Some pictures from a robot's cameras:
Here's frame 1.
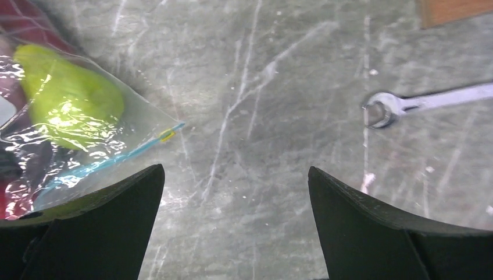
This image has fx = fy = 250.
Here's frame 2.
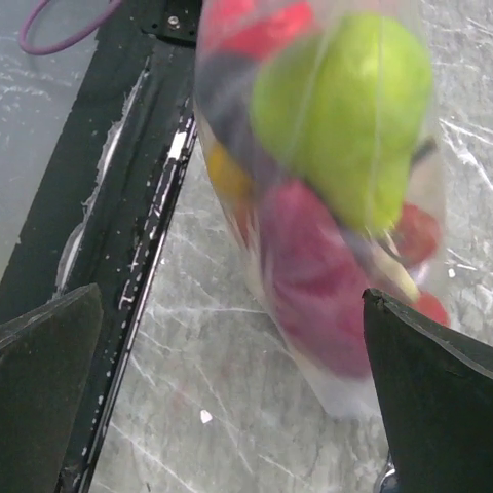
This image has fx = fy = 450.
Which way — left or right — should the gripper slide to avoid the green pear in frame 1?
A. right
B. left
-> A.
